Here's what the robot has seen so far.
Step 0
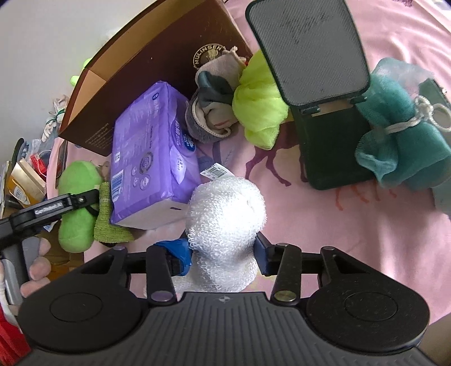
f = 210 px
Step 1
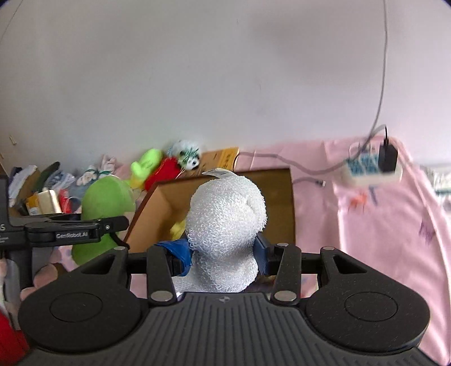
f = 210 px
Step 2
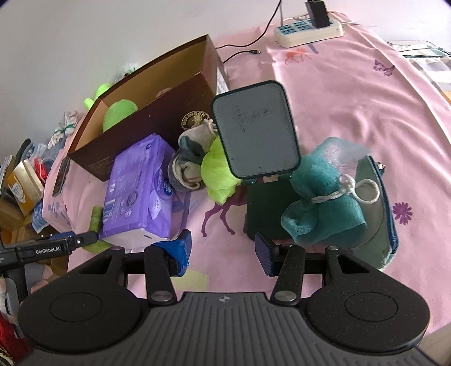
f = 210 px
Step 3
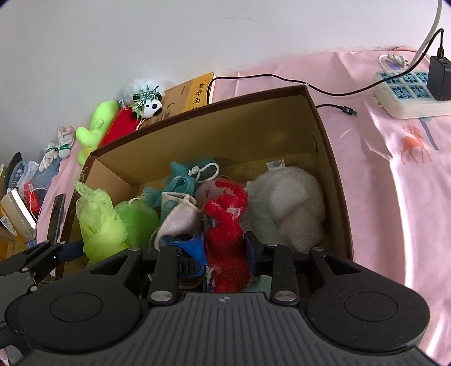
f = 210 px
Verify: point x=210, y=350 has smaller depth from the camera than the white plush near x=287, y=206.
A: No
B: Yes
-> B
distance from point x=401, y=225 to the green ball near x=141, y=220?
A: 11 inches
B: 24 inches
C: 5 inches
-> A
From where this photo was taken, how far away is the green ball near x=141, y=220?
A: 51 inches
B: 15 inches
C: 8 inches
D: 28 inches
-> C
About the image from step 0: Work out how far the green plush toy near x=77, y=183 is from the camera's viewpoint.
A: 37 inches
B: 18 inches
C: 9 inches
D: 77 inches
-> C
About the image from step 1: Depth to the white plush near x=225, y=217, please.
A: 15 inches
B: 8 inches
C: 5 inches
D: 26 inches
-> C
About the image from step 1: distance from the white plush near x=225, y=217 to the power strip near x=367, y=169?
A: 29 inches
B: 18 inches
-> B
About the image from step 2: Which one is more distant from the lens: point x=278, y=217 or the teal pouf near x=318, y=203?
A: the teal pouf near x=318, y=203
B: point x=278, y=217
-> B
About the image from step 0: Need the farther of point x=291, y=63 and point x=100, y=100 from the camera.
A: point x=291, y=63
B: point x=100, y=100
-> B
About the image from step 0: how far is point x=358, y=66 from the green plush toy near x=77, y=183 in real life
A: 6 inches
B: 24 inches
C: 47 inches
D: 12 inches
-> D
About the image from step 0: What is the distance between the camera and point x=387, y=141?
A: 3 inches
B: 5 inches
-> B
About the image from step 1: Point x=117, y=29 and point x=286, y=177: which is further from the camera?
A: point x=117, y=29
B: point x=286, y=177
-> A
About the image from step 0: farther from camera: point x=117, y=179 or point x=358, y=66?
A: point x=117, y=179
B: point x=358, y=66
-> A
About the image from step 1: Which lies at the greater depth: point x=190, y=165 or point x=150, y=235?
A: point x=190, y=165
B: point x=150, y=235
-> A
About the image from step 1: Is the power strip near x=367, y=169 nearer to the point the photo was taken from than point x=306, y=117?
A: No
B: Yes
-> B
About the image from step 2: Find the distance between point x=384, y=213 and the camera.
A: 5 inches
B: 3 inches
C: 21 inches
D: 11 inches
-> A
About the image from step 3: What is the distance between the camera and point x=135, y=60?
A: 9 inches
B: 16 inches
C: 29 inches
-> B
